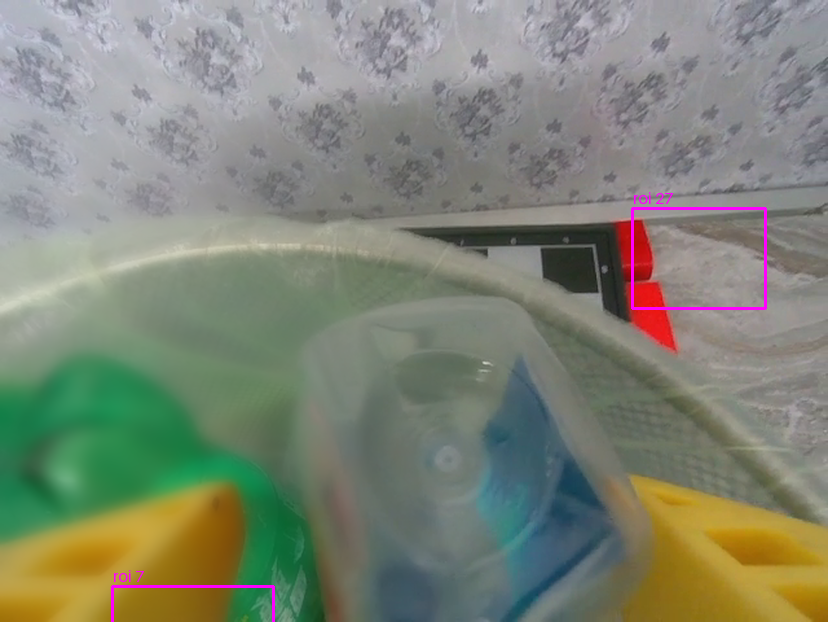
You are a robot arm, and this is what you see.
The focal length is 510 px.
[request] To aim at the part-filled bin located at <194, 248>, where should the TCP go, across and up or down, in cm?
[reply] 5.2 left, 3.5 up
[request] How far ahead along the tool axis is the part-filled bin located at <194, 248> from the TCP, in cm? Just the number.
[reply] 4.3
